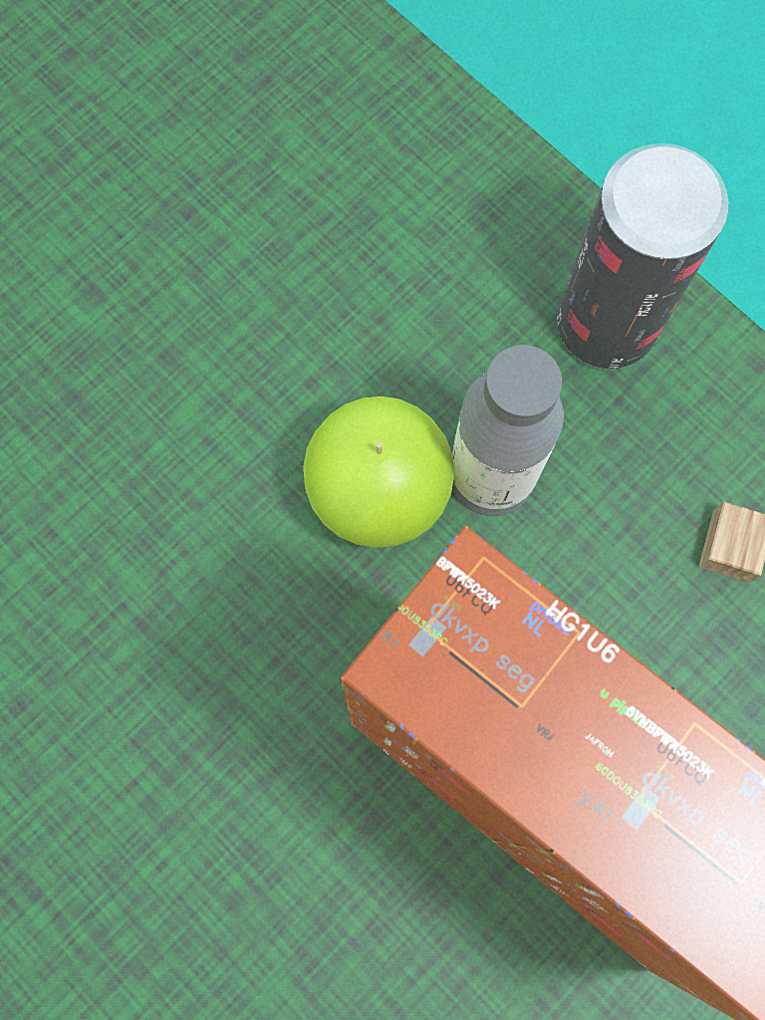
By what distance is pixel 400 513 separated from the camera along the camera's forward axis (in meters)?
0.538

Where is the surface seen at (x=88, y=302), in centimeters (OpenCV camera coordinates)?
(-15.5, -10.9, 62.3)

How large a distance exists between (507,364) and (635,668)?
0.485ft

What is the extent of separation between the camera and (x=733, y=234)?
1.463m

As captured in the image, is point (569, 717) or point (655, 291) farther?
point (655, 291)

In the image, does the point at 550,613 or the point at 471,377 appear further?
the point at 471,377

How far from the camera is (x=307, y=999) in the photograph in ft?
1.767

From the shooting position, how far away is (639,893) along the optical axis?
1.180ft

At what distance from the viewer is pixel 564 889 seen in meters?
0.474

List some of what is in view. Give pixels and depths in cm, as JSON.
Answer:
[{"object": "bottle", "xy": [507, 430], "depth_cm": 48.7}, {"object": "box", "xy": [577, 767], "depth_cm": 36.9}]

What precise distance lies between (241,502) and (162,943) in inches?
8.33

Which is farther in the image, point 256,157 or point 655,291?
point 256,157

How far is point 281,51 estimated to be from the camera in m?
0.661

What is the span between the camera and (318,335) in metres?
0.619

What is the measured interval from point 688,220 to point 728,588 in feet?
0.628

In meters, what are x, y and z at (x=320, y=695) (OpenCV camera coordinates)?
(-0.030, 0.090, 0.573)

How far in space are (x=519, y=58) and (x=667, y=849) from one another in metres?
1.349

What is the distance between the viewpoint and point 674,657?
57.8cm
